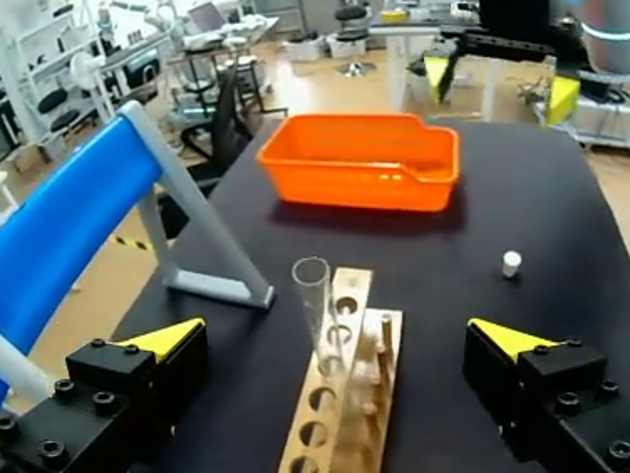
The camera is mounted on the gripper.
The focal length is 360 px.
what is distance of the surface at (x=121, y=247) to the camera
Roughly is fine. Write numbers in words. One hundred eighty-three centimetres
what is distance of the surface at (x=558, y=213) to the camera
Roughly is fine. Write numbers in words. Forty-five centimetres
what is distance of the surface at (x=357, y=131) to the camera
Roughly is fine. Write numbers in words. Fifty-nine centimetres
